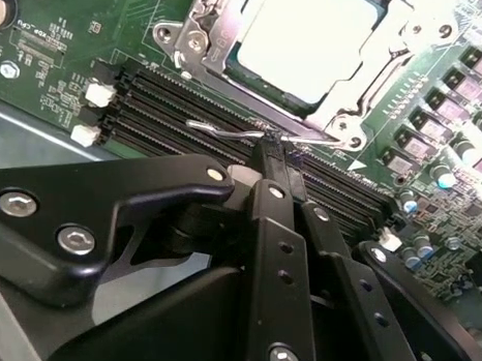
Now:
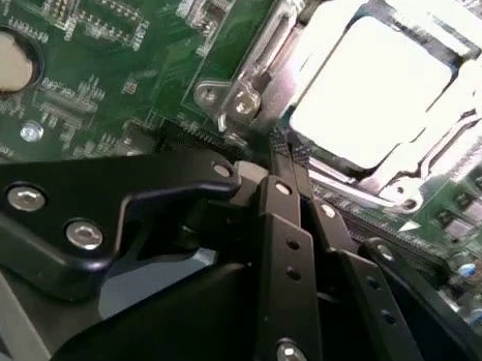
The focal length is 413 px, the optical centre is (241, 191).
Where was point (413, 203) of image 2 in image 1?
[358, 141]
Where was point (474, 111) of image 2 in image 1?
[406, 50]
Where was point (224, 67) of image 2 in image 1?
[178, 8]
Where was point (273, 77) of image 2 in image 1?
[219, 15]
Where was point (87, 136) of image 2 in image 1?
[59, 74]
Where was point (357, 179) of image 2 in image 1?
[304, 116]
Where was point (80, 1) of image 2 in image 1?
out of view
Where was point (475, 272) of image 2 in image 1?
[420, 210]
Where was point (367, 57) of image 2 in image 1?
out of view
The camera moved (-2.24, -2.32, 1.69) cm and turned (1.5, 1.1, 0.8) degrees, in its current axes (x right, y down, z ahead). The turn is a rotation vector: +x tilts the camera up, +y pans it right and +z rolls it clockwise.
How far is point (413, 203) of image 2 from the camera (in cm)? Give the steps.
In image 1: (358, 141)
Lens distortion: small
With the camera's turn undone = (358, 141) rotated by (-1.5, -1.1, -0.8) degrees = (349, 151)
Shift in x = 349 - 413 = -64 px
Pixels from centre = 349 - 241 = 108 px
Depth = (focal length · move right - pixels from centre · move ahead) / shift = (413 · (-2.24) - 108 · 1.69) / (-64) = (-925.12 - 182.52) / (-64) = -1107.64 / (-64) = 17.3 cm
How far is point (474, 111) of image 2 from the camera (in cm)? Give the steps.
In image 1: (406, 50)
Lens distortion: small
With the camera's turn undone = (406, 50) rotated by (-1.5, -1.1, -0.8) degrees = (394, 61)
Shift in x = 394 - 474 = -80 px
Pixels from centre = 394 - 241 = 153 px
Depth = (focal length · move right - pixels from centre · move ahead) / shift = (413 · (-2.24) - 153 · 1.69) / (-80) = (-925.12 - 258.57) / (-80) = -1183.69 / (-80) = 14.8 cm
